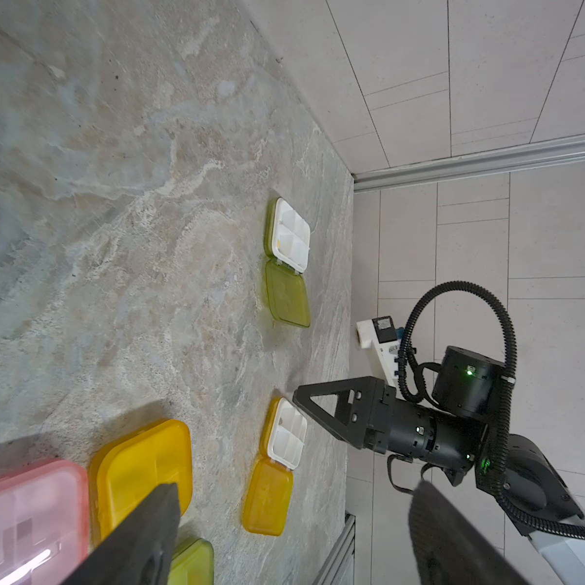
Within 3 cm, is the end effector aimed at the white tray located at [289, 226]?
Yes.
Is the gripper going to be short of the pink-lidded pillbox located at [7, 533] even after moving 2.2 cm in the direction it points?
Yes.
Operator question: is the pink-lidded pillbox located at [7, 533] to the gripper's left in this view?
Yes.
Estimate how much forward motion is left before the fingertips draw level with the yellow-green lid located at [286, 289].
It's 31.4 cm.
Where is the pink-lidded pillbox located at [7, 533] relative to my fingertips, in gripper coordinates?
The gripper should go 14.0 cm left, 7.5 cm down and 3.3 cm forward.
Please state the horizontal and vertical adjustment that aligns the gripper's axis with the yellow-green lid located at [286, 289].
To line the gripper up with the yellow-green lid located at [286, 289] in its own frame, it should move 1.0 cm left and 7.9 cm down.
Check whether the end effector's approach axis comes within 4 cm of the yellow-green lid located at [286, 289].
No.
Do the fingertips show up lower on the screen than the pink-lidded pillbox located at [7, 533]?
No.
